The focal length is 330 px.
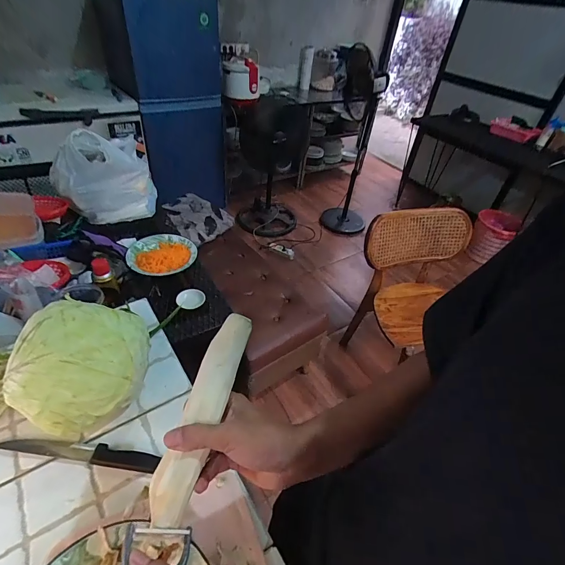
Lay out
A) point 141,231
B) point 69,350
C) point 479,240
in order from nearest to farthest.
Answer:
point 69,350
point 141,231
point 479,240

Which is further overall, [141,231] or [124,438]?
[141,231]

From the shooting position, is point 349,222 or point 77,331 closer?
point 77,331

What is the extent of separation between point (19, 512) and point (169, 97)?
6.563 feet

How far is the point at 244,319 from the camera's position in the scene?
14.60 inches

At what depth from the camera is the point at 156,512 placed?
11.80 inches

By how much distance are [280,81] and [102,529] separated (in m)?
2.383

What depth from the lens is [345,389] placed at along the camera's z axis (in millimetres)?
1636

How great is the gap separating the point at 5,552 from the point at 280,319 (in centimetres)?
108.0

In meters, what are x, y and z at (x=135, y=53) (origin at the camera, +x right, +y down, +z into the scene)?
(-0.738, -1.149, 1.679)

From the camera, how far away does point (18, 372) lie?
1.423 feet

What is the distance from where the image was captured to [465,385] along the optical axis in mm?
345

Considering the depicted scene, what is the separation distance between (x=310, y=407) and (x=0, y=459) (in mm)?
1339

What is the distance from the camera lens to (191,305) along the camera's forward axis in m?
0.912

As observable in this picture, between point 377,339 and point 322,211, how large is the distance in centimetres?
132.2

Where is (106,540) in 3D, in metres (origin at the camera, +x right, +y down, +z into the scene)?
(-0.200, 0.293, 0.380)

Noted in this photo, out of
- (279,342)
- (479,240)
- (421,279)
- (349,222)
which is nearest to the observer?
(279,342)

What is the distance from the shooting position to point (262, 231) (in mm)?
2471

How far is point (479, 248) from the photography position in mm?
2421

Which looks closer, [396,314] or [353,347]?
[396,314]

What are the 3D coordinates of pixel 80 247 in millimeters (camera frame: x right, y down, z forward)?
(-563, -98, 931)

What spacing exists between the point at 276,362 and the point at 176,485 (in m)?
1.030

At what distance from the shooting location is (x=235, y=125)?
206.2 centimetres
